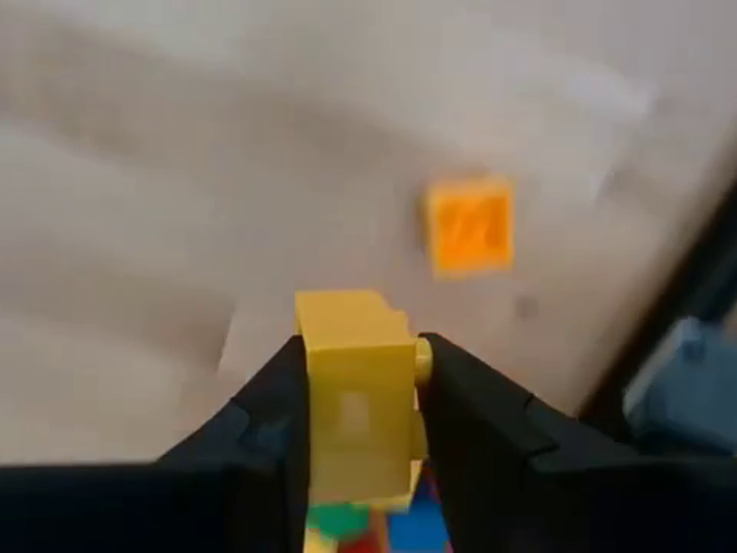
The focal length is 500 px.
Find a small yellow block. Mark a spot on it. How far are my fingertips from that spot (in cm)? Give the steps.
Where the fingertips would meet: pixel (369, 362), depth ≈ 10.9 cm
Small yellow block: pixel (467, 205), depth ≈ 19.6 cm
Forward = object depth - fingertip depth = 19.6 - 10.9 = 8.7 cm
Right of the fingertips ≈ 4.7 cm
Down from the fingertips ≈ -4.7 cm
Total distance = √(forward² + right² + down²) = √(8.7² + 4.7² + (-4.7)²) = 10.9 cm
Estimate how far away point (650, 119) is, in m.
0.201
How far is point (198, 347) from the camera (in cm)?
25.1
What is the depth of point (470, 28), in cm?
18.9
